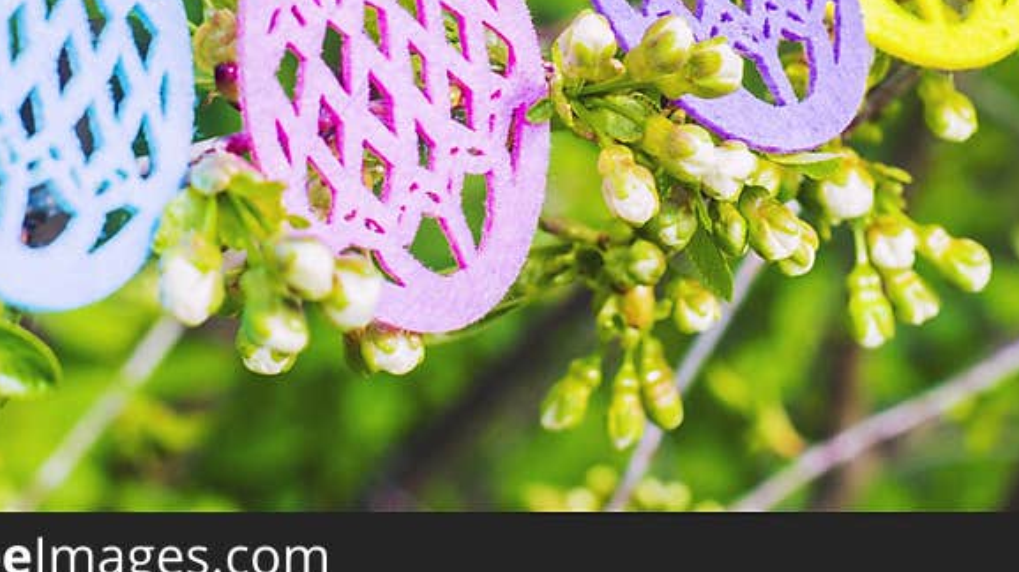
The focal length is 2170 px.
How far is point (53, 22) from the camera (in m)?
0.26
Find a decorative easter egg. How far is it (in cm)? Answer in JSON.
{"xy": [37, 66], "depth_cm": 25.1}
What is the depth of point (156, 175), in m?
0.26
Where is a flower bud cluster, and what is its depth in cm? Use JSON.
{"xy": [269, 272], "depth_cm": 24.9}
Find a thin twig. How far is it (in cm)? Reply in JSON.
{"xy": [686, 380], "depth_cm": 36.9}
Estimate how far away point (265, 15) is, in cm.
25.8
